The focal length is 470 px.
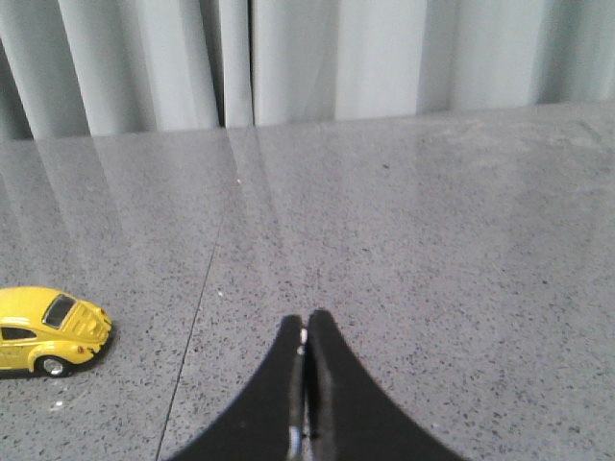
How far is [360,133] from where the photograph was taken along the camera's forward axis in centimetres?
62.9

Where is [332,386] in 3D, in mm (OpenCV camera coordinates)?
(5, 28, 80)

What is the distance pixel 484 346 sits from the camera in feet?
0.91

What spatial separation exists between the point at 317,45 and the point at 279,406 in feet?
2.13

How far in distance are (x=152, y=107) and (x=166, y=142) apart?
9.3 cm

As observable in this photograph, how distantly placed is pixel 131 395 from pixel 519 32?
64.9 centimetres

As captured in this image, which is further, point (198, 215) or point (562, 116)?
point (562, 116)

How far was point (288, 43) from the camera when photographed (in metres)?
0.65

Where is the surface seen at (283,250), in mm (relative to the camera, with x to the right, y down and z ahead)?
(-17, 25, 382)

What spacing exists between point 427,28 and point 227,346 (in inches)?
20.73

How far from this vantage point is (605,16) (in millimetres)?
646

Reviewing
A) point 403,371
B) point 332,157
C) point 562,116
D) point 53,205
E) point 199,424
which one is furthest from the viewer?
point 562,116

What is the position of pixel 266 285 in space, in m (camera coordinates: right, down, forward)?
(-0.027, 0.048, 0.341)

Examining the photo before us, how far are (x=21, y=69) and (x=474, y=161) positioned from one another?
2.014 feet

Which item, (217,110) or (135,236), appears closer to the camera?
(135,236)

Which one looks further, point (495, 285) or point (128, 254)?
point (128, 254)

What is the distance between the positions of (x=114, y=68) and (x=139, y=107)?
6.4 centimetres

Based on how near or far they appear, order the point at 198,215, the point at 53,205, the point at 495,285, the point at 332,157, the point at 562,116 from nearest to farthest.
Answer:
the point at 495,285 < the point at 198,215 < the point at 53,205 < the point at 332,157 < the point at 562,116

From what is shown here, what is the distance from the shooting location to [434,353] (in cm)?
27.3

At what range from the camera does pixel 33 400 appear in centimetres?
26.3

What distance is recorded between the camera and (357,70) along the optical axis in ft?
2.23

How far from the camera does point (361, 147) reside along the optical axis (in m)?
0.58

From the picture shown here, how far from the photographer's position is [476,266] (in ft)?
1.14
